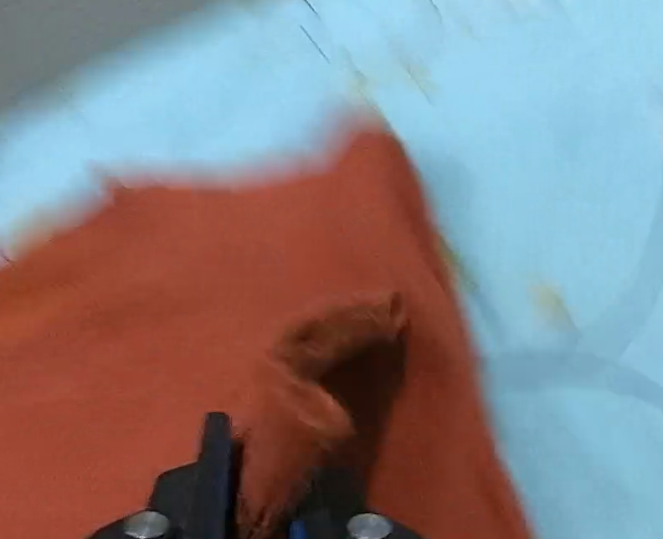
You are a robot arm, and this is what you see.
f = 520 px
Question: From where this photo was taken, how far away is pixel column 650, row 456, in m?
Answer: About 0.108m.

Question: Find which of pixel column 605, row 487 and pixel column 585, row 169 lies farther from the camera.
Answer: pixel column 585, row 169

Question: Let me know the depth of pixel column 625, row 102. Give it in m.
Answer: It's about 0.168m away.

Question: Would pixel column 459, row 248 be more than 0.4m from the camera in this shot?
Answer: no

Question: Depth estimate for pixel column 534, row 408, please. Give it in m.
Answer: Pixel column 534, row 408 sits about 0.129m away.

